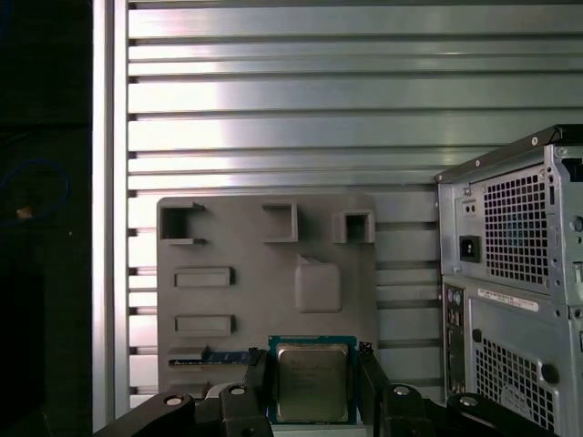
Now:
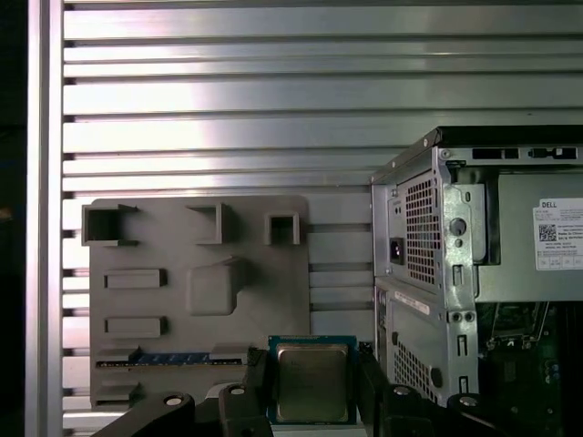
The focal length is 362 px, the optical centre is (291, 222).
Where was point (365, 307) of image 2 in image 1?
[431, 305]
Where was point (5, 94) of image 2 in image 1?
[25, 94]
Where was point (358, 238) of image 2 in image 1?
[421, 236]
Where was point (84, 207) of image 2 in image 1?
[159, 204]
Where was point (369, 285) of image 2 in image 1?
[435, 283]
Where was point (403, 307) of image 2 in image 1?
[491, 304]
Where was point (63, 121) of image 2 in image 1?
[128, 120]
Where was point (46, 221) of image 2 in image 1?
[112, 220]
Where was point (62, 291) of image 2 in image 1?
[128, 290]
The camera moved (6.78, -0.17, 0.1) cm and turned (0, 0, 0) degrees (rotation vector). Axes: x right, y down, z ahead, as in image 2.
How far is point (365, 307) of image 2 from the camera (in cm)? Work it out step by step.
Same point in image 1: (431, 305)
Lens distortion: small
Corrected for the turn = (431, 305) rotated by (0, 0, 0) degrees = (431, 305)
Disparity in x = 431 − 365 = 66 px
Pixels from centre = 431 − 291 = 140 px
Depth = (focal length × move right − pixels from centre × move ahead) / disparity = (362 × 6.78 − 140 × 0.1) / 66 = (2454.36 − 14) / 66 = 2440.36 / 66 = 37.0 cm
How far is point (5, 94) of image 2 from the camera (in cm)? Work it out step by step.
Same point in image 1: (25, 94)
Lens distortion: small
Corrected for the turn = (25, 94) rotated by (0, 0, 0) degrees = (25, 94)
Disparity in x = 25 − 5 = 20 px
Pixels from centre = 25 − 291 = -266 px
Depth = (focal length × move right − pixels from centre × move ahead) / disparity = (362 × 6.78 − (-266) × 0.1) / 20 = (2454.36 − (-26.6)) / 20 = 2480.96 / 20 = 124.0 cm
